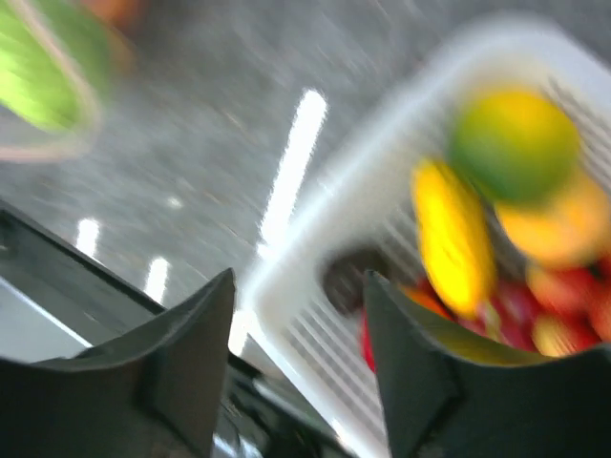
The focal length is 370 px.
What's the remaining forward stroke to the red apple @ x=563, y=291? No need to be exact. 4 cm
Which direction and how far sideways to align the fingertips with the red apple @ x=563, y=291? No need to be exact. 17 cm to the right
